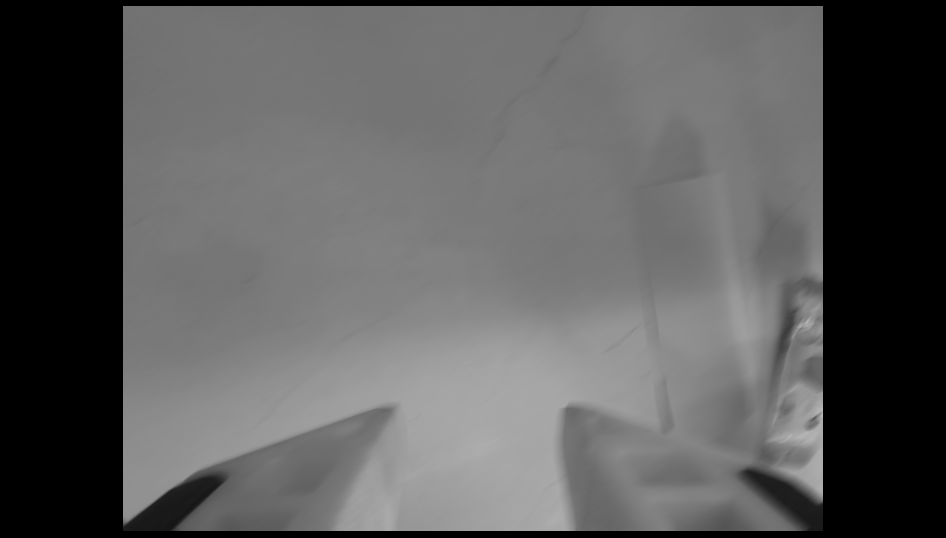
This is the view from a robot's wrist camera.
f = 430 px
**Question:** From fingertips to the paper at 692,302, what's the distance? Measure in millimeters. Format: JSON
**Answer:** {"result_mm": 281}

